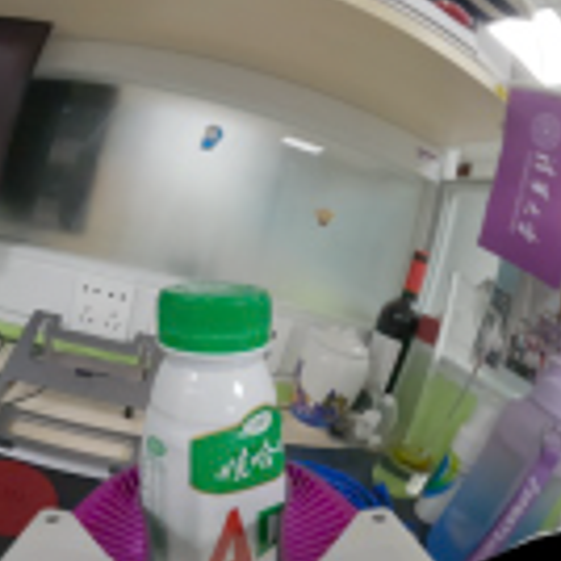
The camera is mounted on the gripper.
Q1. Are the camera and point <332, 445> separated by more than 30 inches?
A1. no

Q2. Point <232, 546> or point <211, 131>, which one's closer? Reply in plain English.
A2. Comparing point <211, 131> and point <232, 546>, the smaller distance from the camera belongs to point <232, 546>.

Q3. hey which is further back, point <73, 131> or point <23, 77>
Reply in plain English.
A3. In terms of distance to the camera, between point <73, 131> and point <23, 77> the larger belongs to point <73, 131>.

